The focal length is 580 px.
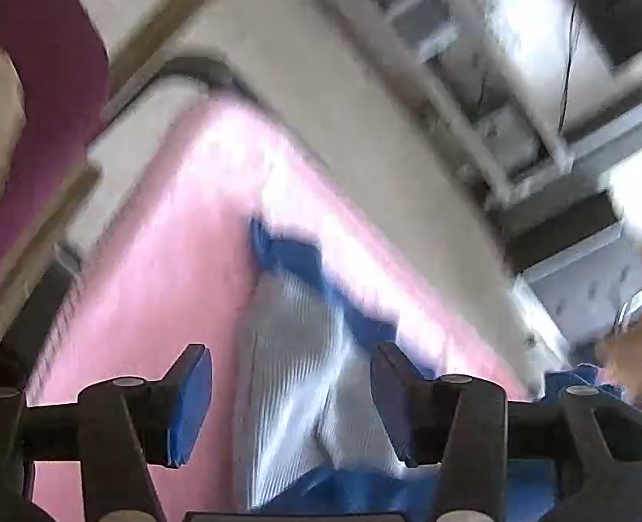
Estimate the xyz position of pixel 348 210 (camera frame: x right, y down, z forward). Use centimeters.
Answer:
(2.7, -4.9, 56.7)

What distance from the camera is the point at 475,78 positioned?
2292 mm

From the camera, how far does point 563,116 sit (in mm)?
2360

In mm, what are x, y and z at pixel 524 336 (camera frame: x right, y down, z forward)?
(857, 327, 2334)

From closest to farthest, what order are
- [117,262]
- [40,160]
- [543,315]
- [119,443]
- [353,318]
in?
[119,443] < [40,160] < [117,262] < [353,318] < [543,315]

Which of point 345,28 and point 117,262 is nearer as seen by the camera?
point 117,262

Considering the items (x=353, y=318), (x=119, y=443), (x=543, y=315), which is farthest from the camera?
(x=543, y=315)

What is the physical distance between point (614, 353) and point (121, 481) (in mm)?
1923

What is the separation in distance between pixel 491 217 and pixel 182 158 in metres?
2.32

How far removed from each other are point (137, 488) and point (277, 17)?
1859mm

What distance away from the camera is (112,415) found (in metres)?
0.09

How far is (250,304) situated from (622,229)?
230.7 cm

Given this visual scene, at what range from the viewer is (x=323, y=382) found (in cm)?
38.6

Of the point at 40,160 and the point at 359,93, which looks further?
the point at 359,93

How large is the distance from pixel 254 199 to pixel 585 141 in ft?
7.33

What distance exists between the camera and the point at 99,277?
301 millimetres

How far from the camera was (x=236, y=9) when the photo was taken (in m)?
1.53

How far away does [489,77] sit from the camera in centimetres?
227.8

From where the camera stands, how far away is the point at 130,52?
1.115 ft

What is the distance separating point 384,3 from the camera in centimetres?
206.3

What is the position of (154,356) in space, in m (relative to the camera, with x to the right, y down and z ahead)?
(-0.092, 0.054, 0.308)

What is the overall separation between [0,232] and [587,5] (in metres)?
2.40

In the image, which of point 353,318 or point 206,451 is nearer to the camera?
point 206,451
